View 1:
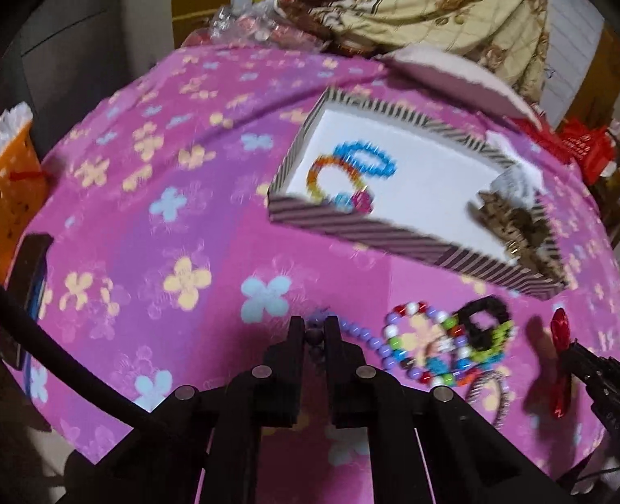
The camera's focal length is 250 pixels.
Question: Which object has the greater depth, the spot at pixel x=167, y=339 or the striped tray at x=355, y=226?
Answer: The striped tray at x=355, y=226 is deeper.

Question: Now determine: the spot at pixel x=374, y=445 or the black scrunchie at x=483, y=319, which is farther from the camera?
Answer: Looks like the black scrunchie at x=483, y=319.

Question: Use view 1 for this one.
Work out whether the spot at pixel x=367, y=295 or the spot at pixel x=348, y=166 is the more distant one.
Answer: The spot at pixel x=348, y=166 is deeper.

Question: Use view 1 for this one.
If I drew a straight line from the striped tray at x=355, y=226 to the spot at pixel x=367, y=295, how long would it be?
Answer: 2.1 in

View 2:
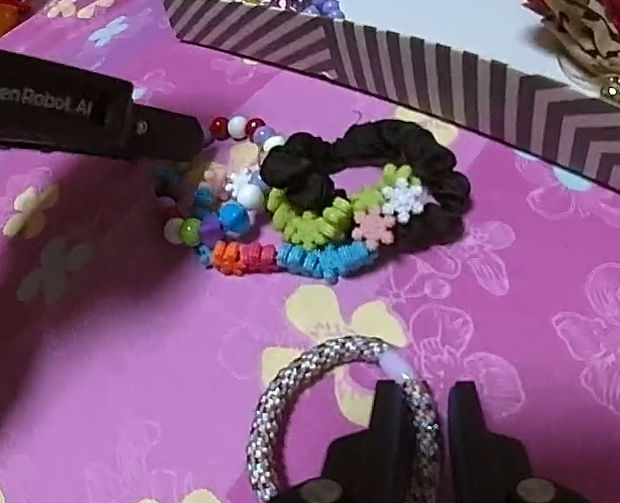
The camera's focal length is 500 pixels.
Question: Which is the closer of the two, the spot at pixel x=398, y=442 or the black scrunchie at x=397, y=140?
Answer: The spot at pixel x=398, y=442 is the nearer one.

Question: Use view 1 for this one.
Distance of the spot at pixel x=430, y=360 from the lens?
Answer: 6.0 in.

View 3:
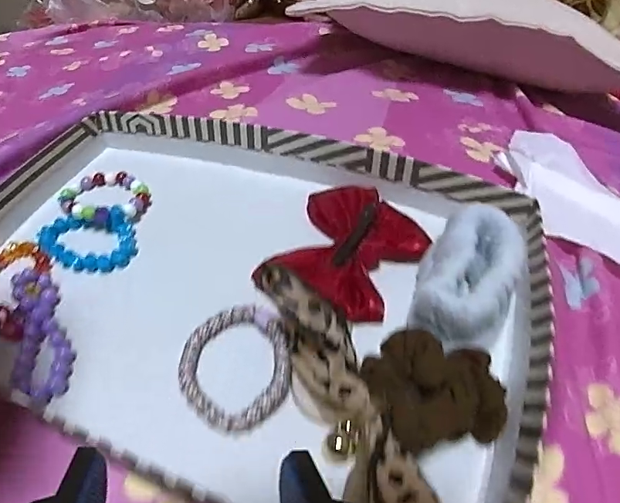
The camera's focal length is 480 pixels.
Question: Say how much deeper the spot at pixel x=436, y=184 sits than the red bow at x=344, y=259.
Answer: 1.9 in farther.

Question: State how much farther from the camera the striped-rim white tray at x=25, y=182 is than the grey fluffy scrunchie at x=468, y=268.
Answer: Depth difference is 2.9 in.

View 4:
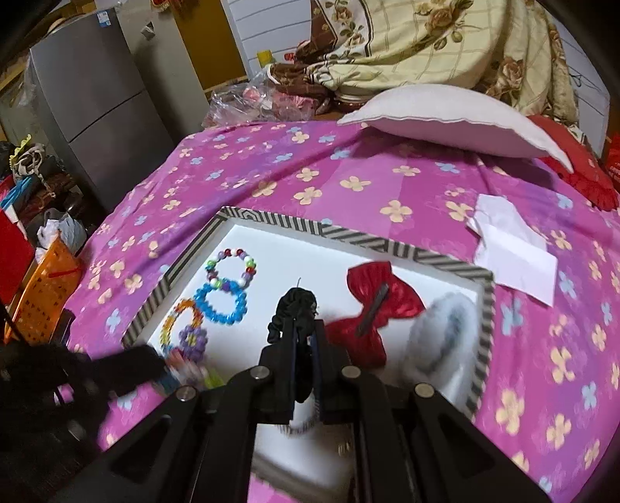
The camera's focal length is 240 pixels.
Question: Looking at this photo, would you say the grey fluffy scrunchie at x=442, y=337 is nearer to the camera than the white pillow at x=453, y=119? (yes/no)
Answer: yes

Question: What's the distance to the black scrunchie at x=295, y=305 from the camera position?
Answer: The black scrunchie at x=295, y=305 sits about 5.4 in away.

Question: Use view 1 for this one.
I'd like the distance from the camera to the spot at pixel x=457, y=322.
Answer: 6.5 in.

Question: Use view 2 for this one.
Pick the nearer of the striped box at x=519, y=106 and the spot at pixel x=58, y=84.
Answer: The spot at pixel x=58, y=84 is nearer the lens.

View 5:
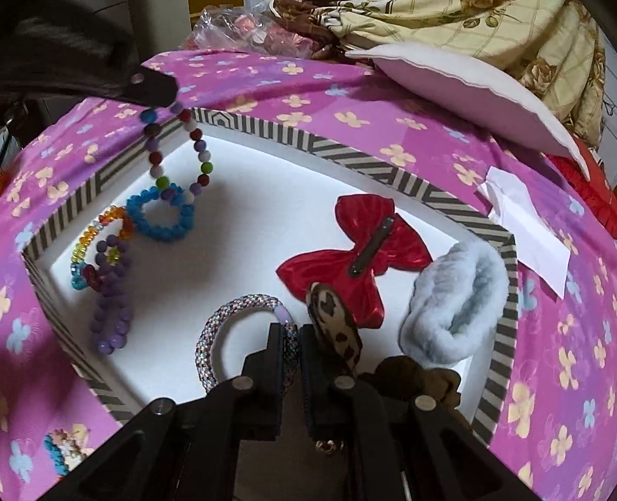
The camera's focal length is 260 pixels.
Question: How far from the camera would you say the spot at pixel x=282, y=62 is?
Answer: I'd say 18.2 in.

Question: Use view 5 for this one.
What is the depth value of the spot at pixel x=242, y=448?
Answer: Looks like 4.1 in.

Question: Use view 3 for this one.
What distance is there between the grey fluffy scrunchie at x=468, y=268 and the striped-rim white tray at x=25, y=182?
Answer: 11.3 in or so.

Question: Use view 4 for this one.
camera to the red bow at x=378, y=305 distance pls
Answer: 7.6 in from the camera.

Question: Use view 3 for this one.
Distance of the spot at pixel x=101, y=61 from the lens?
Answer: Its depth is about 21.7 in.

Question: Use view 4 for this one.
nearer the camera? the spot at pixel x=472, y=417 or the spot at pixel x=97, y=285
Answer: The spot at pixel x=472, y=417, I think.

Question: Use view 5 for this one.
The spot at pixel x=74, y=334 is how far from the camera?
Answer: About 4.8 in.

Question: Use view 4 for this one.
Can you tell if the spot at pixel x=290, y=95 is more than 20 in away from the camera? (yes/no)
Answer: yes

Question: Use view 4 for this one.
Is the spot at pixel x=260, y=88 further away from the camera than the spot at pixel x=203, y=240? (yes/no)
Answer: yes

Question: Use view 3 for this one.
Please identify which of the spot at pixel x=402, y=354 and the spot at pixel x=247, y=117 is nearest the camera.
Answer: The spot at pixel x=402, y=354 sits closer.

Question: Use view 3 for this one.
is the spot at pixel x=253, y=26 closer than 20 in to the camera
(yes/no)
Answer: no

